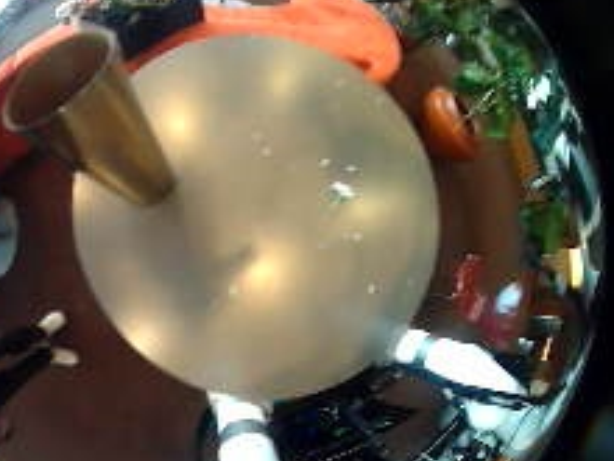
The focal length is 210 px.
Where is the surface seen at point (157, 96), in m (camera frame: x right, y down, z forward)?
(-0.285, -0.294, 0.315)

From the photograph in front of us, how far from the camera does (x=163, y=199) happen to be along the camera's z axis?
0.999ft

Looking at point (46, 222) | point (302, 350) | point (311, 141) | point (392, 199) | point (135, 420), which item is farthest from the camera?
point (135, 420)

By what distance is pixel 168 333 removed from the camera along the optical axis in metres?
0.281

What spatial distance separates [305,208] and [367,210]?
0.150 m

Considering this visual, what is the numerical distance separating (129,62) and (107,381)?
5.597 feet

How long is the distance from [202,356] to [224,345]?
0.047 meters

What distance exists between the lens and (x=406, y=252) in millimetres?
520

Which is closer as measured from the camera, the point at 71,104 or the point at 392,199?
the point at 71,104

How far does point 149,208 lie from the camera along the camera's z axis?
11.49 inches

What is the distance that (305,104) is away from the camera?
0.453 metres

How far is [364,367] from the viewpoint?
1.450 ft

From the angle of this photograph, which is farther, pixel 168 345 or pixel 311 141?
pixel 311 141

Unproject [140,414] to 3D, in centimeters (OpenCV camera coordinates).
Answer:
(-92.7, 120.1, 72.4)

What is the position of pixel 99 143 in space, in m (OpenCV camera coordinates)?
(-0.170, -0.082, 0.112)

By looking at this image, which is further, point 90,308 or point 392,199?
point 90,308

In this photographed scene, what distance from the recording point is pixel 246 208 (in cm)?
36.7

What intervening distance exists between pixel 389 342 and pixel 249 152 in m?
0.533

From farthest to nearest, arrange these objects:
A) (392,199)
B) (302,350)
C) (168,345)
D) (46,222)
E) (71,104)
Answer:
(46,222)
(392,199)
(302,350)
(168,345)
(71,104)

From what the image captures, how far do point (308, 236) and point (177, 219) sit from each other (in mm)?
247

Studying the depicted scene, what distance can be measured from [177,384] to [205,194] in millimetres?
1249

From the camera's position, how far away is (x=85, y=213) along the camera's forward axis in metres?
0.234

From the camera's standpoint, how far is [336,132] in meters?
0.475
